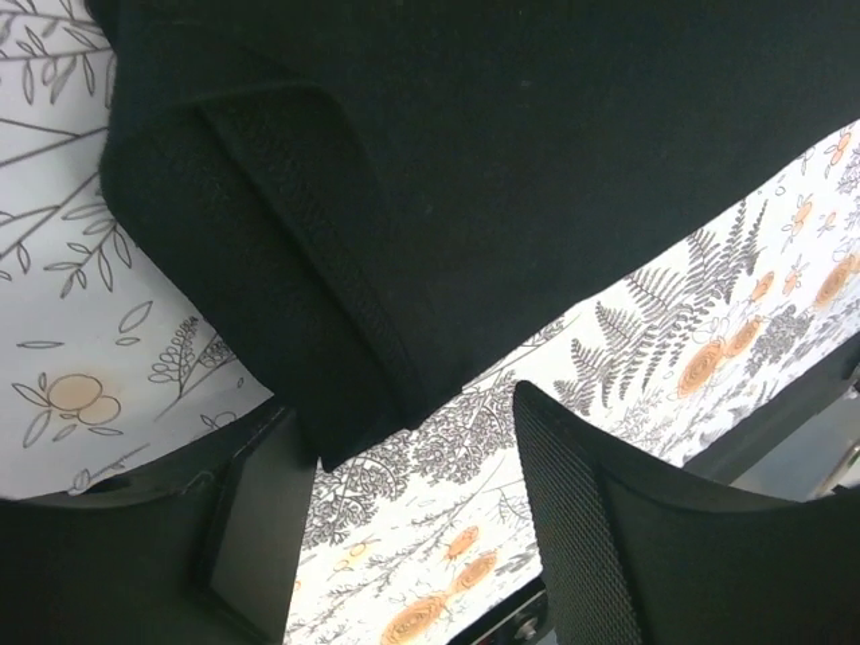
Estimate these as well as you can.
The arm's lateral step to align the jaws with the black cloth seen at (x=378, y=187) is 0.009 meters to the left.
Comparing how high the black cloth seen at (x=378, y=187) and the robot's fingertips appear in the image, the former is higher.
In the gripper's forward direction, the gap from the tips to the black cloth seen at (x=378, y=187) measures 0.023 meters.
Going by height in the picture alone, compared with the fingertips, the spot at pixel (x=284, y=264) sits higher.
